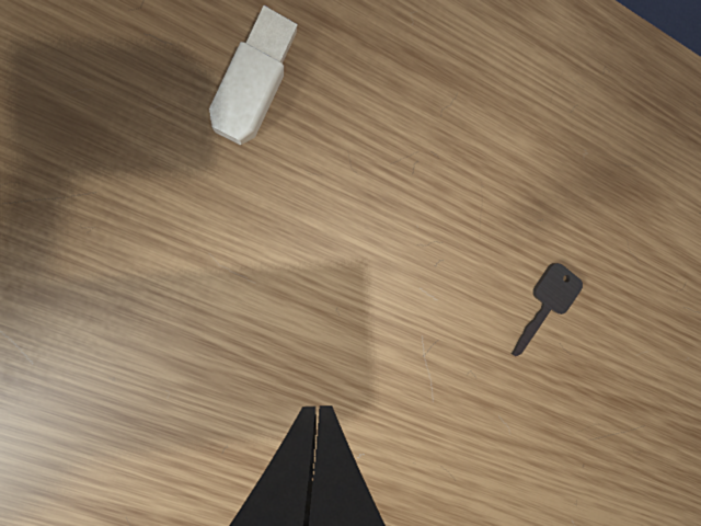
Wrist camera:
How far off is the spot at pixel (638,471) from the spot at pixel (653,336)? I need it in centimetres. Digits only.
7.7
Say the depth of the spot at pixel (85,359). I need it in centimetres. Digits only.
18.2
what's the gap in depth from the plug @ (252,78) to the key @ (551,299)
I need it in centimetres. Digits only.
4.6
farther from camera: the spot at pixel (638,471) than the spot at pixel (125,448)? True or false?
true
Estimate the camera's range to the spot at pixel (183,273). I need it in centimetres. Digits only.
18.7
Range to the spot at pixel (111,220)? I need it in centimetres. Digits only.
18.0
